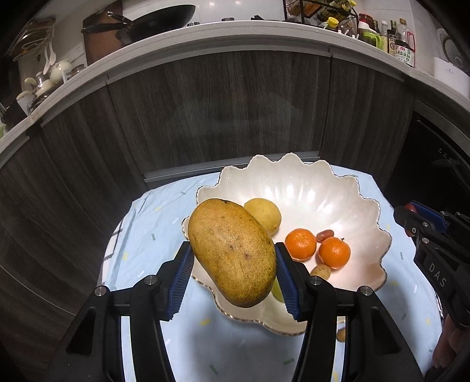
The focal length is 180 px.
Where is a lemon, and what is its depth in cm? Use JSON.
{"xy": [263, 210], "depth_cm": 23.9}
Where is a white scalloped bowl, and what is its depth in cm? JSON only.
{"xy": [314, 199], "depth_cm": 29.4}
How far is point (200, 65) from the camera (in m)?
0.325
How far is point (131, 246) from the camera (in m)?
0.271
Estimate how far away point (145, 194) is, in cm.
36.4
